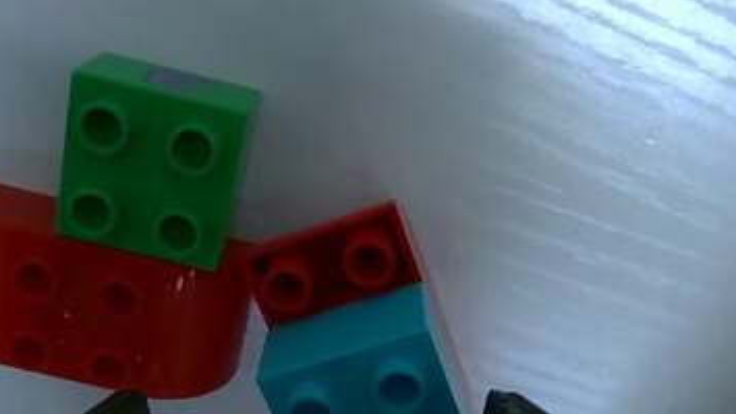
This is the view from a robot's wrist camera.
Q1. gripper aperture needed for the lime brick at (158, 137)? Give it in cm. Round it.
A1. Best guess: 3 centimeters.

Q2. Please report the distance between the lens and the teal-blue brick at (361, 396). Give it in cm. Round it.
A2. Around 14 centimeters.

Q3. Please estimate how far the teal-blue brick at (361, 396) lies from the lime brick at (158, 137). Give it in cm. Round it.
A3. Just about 6 centimeters.

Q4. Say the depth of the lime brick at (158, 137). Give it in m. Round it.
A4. Approximately 0.14 meters.

